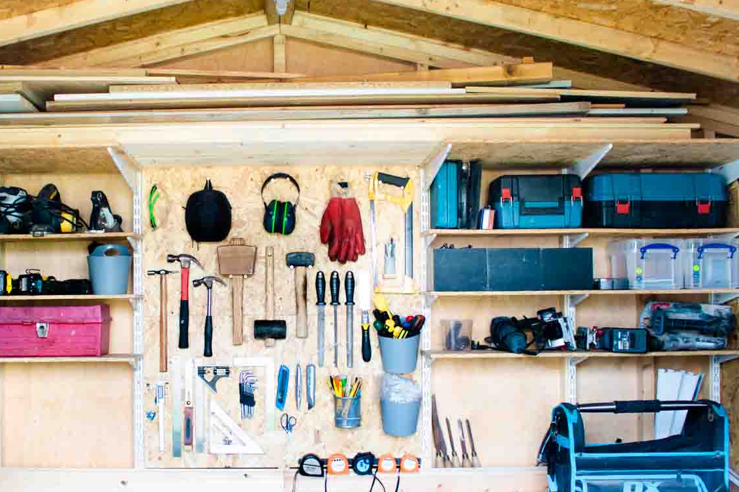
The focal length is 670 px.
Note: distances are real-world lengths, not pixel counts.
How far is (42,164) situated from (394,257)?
1.65 m

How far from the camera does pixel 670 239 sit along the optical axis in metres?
3.15

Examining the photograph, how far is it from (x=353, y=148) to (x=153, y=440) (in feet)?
5.22

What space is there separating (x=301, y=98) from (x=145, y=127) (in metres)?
0.67

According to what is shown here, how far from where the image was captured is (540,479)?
311 centimetres

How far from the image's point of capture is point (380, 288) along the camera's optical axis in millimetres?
3057

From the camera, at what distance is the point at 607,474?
104 inches

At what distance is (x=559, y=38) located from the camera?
294 cm

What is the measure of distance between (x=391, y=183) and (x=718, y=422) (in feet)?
5.34

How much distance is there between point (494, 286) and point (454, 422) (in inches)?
27.7

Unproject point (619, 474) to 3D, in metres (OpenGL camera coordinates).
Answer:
(0.94, -0.87, -2.65)

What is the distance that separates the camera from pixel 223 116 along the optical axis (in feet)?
9.14

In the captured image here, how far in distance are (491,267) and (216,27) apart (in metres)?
1.74

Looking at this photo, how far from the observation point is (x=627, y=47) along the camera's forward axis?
292cm

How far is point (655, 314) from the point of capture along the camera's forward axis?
3.07 meters

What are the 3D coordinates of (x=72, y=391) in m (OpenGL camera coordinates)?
(-1.39, -0.68, -2.96)

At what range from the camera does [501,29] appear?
3.12m

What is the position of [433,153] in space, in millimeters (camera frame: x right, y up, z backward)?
(266, 400, -2955)
